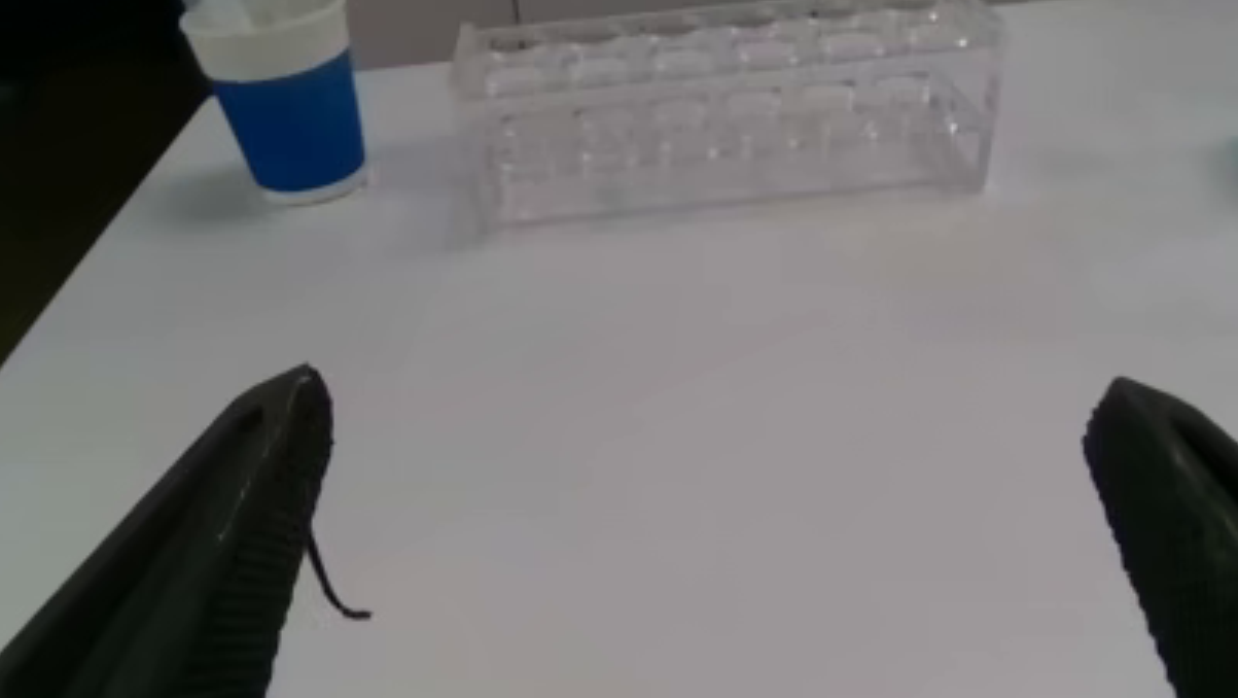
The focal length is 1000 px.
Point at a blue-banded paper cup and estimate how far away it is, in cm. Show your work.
Location: (273, 63)
Opposite edges: (220, 102), (352, 85)
Size in the image = √((352 - 220)² + (102 - 85)²) = 133 px
Actual size ≈ 6.2 cm
Distance from the camera = focal length · actual size / size in the image = 1000 · 6.2 / 133 = 46.6 cm
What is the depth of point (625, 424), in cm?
35.4
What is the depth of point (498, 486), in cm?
33.5
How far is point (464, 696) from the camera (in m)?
0.272
